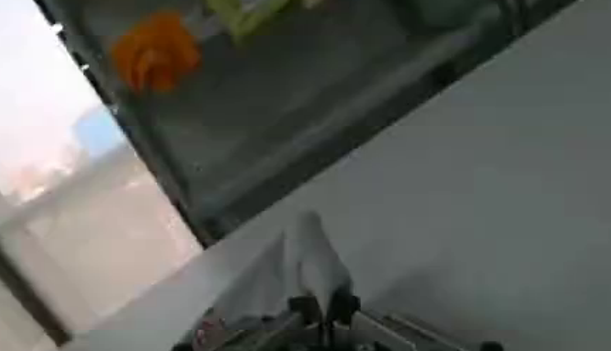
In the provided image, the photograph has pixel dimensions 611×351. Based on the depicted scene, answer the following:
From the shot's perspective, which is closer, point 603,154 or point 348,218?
point 603,154

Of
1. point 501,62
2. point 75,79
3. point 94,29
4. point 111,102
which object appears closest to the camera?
point 501,62

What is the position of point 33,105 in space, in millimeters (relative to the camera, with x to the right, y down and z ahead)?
(-909, -233, 1531)

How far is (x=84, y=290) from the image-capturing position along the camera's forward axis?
1673 millimetres

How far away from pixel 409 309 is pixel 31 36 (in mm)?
1620

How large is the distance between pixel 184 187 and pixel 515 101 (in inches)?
44.91

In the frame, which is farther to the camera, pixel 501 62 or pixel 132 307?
pixel 501 62

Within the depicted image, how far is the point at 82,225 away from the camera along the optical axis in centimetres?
163.2

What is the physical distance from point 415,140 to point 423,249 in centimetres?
23.9

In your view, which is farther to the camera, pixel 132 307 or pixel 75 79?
pixel 75 79

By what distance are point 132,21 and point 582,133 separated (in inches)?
52.72

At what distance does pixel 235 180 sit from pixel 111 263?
0.80m

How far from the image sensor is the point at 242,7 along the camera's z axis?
109.6 cm

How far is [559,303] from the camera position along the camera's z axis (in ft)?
0.79

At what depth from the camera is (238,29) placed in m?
1.09

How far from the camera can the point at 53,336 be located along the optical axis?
1665 mm

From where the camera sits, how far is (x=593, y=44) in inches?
21.18

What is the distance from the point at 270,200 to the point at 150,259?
1.761 ft

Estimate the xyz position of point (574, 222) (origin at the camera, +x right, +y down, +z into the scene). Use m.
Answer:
(0.166, 0.029, 0.290)

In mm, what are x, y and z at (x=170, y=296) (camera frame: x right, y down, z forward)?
(-158, 141, 537)

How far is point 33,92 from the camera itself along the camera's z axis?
1.52 m

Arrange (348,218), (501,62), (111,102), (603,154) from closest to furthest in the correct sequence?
(603,154) < (348,218) < (501,62) < (111,102)

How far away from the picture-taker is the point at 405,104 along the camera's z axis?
161.2 centimetres
